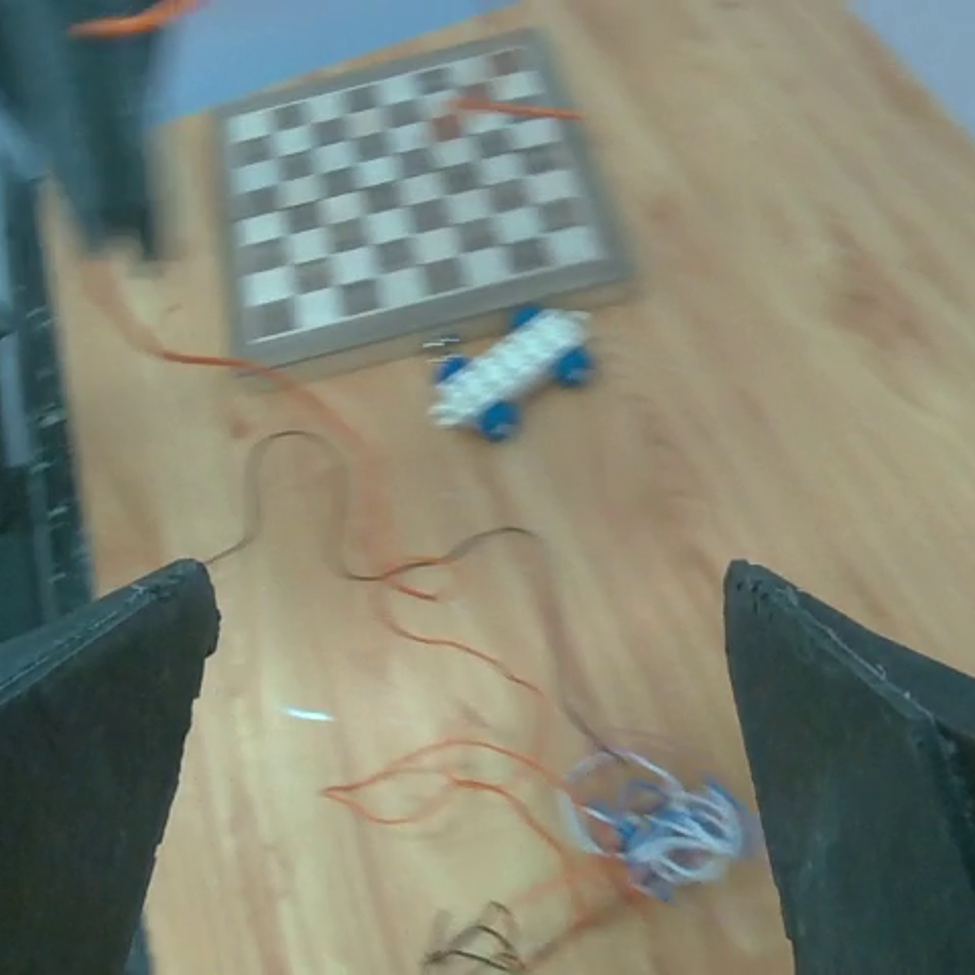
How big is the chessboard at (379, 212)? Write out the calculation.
True span ≈ 28.5 cm
Edge pixels: (227, 249), (594, 161)
Span in pixels = √((594 − 227)² + (249 − 161)²) = 377 px
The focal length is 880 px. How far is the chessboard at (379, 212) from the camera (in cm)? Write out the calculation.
Depth = focal length × true span / span in pixels = 880 × 28.5 / 377 = 66.5 cm
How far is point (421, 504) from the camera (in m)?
0.56
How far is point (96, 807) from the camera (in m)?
0.10
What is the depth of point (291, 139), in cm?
70.4
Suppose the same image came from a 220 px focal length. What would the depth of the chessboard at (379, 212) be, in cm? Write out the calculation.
Depth = focal length × true span / span in pixels = 220 × 28.5 / 377 = 16.6 cm
